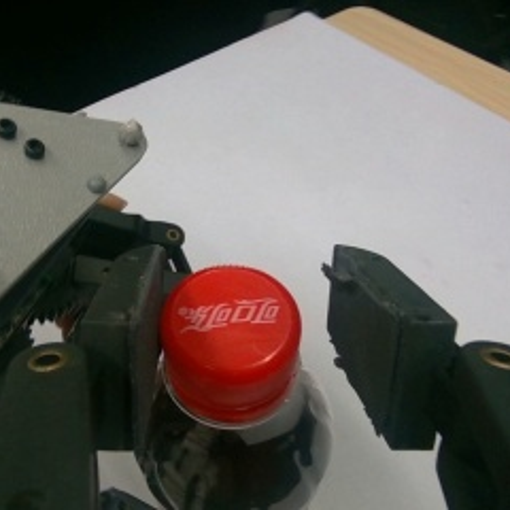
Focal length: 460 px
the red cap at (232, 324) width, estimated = 2.6cm
